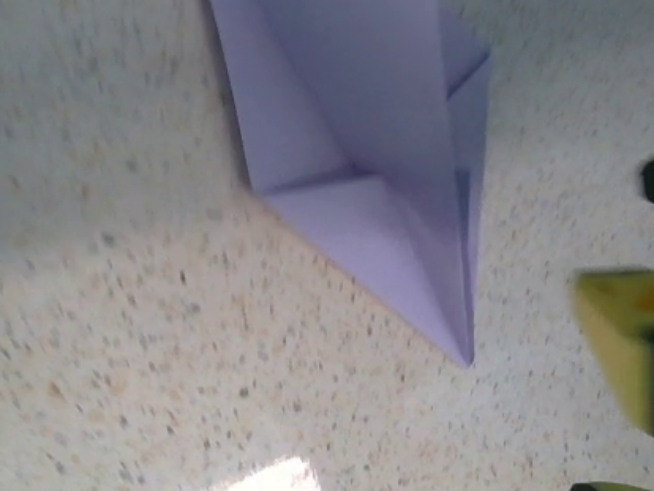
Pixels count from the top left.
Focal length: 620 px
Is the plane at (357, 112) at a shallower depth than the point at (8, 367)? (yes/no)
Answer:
No.
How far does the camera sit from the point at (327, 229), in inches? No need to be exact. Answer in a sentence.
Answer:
The distance from the camera to the point at (327, 229) is 10 inches.
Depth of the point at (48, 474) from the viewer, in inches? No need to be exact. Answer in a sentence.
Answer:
From the look of it, the point at (48, 474) is 7 inches from the camera.
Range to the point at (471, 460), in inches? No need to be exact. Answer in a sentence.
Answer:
From where the picture was taken, the point at (471, 460) is about 11 inches away.
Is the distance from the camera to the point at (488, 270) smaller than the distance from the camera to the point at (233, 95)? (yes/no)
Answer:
No.
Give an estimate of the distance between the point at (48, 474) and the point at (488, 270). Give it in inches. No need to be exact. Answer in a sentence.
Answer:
The direct distance between the point at (48, 474) and the point at (488, 270) works out to 8 inches.
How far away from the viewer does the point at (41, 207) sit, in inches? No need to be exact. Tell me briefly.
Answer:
The depth of the point at (41, 207) is 7 inches.
